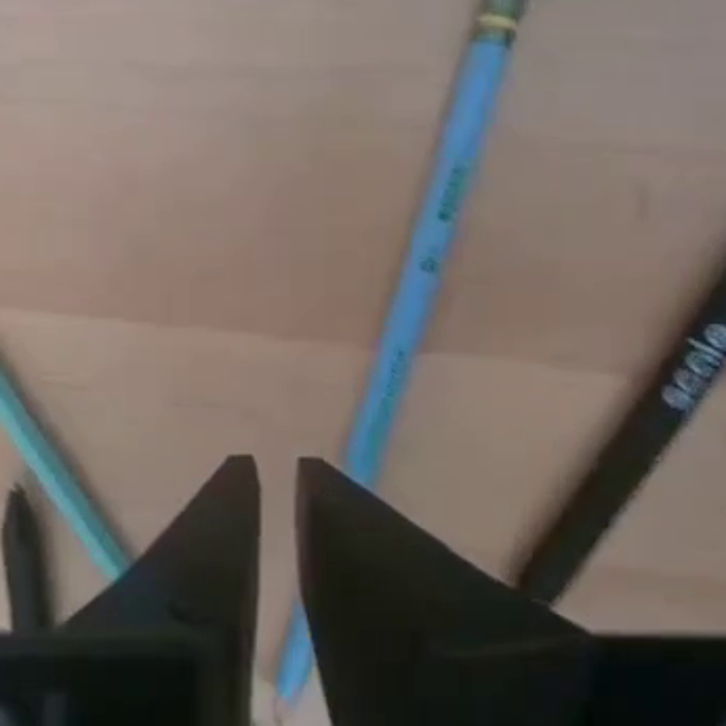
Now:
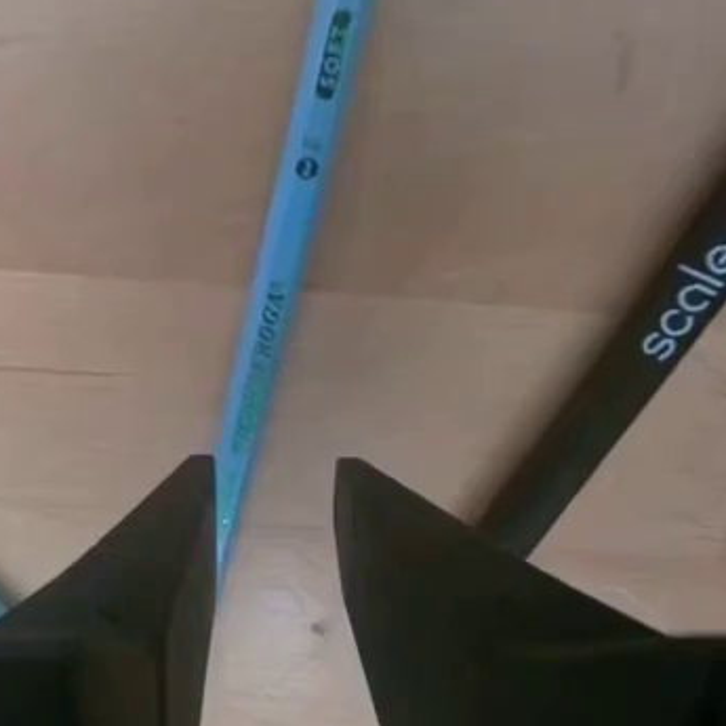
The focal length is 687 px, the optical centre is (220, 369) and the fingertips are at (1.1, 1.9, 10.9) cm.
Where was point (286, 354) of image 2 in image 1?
[402, 399]
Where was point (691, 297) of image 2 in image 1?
[698, 363]
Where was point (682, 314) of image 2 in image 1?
[692, 375]
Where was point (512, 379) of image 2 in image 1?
[568, 424]
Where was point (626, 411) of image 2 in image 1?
[652, 446]
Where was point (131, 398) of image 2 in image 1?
[279, 428]
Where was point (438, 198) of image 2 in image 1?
[516, 290]
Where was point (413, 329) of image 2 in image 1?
[495, 383]
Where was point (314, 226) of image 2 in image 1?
[431, 306]
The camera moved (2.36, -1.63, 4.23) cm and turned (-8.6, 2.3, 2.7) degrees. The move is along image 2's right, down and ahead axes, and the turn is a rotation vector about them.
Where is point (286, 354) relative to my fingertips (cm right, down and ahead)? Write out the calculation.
In image 1: (402, 399)
Lens distortion: small
Without the rotation = (402, 399) rotated by (8.6, -2.3, -2.7) degrees = (372, 288)
Shift in x = 372 - 286 = 86 px
Pixels from centre = 372 - 220 = 152 px
Depth = (focal length * move right - pixels from centre * move ahead) / shift = (687 * 2.36 - 152 * 4.23) / 86 = (1621.32 - 642.96) / 86 = 978.36 / 86 = 11.4 cm
Right of the camera = (x - centre x) * depth / focal length = (286 - 220) * 11.4 / 687 = 1.1 cm
Down from the camera = (y - centre y) * depth / focal length = (354 - 369) * 11.4 / 687 = -0.2 cm
Offset = (right, down, depth) - fingertips = (1.1, -0.2, 11.4) - (1.1, 1.9, 10.9) = (0.0, -2.1, 0.5) cm
Would closing now pinch that exact spot? maybe
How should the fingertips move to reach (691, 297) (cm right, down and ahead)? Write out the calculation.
In image 1: (698, 363)
Lens distortion: small
Without the rotation = (698, 363) rotated by (8.6, -2.3, -2.7) degrees = (662, 239)
Shift in y = 239 - 297 = -58 px
Pixels from centre = 239 - 369 = -130 px
Depth = (focal length * move down - pixels from centre * move ahead) / shift = (687 * (-1.63) - (-130) * 4.23) / (-58) = (-1119.81 - (-549.9)) / (-58) = -569.91 / (-58) = 9.8 cm
Right of the camera = (x - centre x) * depth / focal length = (691 - 220) * 9.8 / 687 = 6.7 cm
Down from the camera = (y - centre y) * depth / focal length = (297 - 369) * 9.8 / 687 = -1.0 cm
Offset = (right, down, depth) - fingertips = (6.7, -1.0, 9.8) - (1.1, 1.9, 10.9) = (5.6, -2.9, -1.1) cm
Would closing now pinch that exact spot? no
